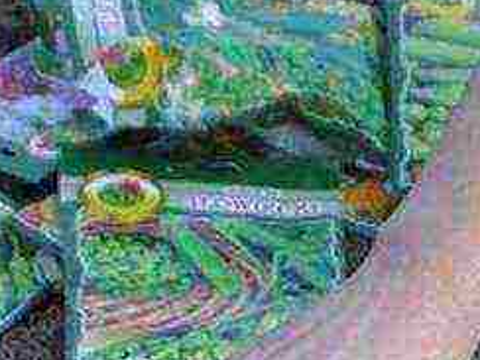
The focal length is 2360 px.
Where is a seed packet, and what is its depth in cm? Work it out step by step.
Location: (185, 266)
Edges: (67, 278), (339, 246)
Apparent size = sqrt((339 - 67)^2 + (278 - 246)^2) = 274 px
Physical size: about 10.5 cm
Depth = focal length * physical size / apparent size = 2360 * 10.5 / 274 = 90.4 cm
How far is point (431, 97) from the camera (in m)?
0.978
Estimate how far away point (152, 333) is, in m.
0.881
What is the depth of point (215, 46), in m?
0.991
